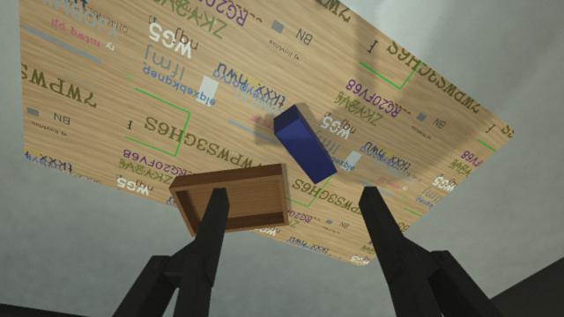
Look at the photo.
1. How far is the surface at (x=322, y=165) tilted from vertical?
Roughly 90 deg.
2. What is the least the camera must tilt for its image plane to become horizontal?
Roughly 31 deg.
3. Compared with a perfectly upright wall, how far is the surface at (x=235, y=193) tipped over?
Roughly 90 deg.
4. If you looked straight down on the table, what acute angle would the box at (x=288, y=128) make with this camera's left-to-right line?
Roughly 55 deg.
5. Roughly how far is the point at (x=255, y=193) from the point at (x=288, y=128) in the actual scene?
Roughly 11 centimeters.
